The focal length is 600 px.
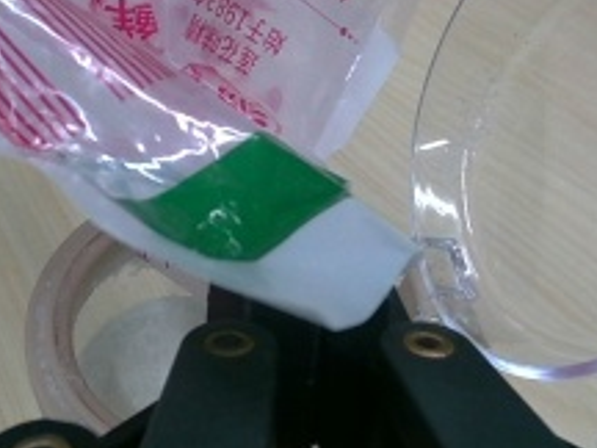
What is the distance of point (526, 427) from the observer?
0.061 metres

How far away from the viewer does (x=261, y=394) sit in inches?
2.56

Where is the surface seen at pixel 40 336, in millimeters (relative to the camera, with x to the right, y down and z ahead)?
(-56, 24, 126)

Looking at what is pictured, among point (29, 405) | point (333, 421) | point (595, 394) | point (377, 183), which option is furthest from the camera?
point (377, 183)

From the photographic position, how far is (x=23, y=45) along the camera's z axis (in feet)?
0.260

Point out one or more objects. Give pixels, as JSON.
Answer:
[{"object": "bag", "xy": [128, 31]}, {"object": "clear round container", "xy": [73, 336]}]

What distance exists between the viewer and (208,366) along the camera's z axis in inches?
2.73

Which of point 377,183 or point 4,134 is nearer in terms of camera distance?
point 4,134

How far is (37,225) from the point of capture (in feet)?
0.841

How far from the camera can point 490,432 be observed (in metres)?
0.060

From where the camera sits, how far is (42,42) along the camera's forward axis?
8.0 centimetres

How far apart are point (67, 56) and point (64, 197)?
0.666 ft

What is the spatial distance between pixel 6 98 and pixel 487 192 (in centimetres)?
10.7

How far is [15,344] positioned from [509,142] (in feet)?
0.602

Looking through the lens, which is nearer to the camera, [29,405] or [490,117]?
[490,117]

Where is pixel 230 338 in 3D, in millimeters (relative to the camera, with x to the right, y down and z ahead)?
(-9, 15, 76)

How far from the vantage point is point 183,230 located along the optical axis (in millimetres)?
85
